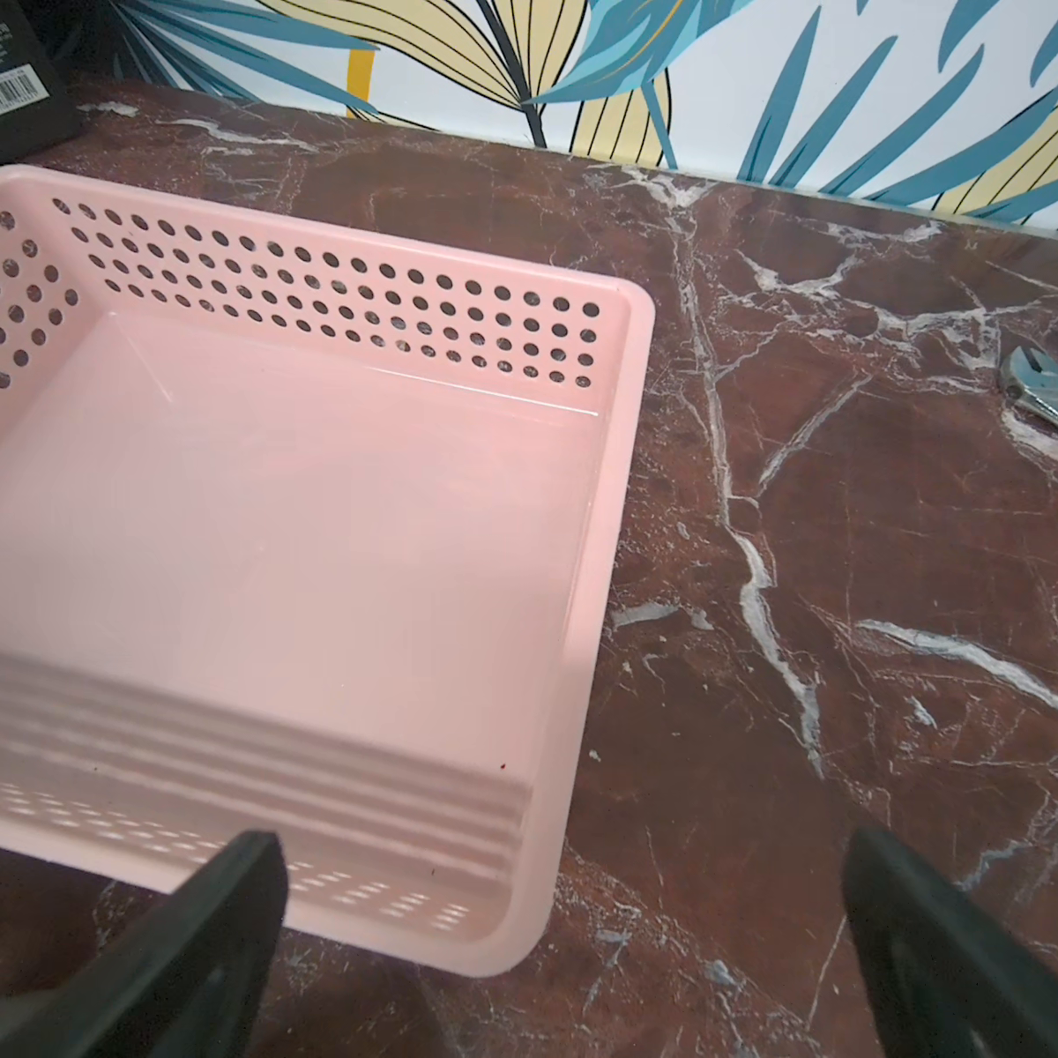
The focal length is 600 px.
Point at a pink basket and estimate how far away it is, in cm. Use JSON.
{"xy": [191, 578], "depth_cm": 28.8}
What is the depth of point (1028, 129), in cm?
43.0
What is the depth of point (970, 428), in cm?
35.7
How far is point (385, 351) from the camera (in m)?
0.339
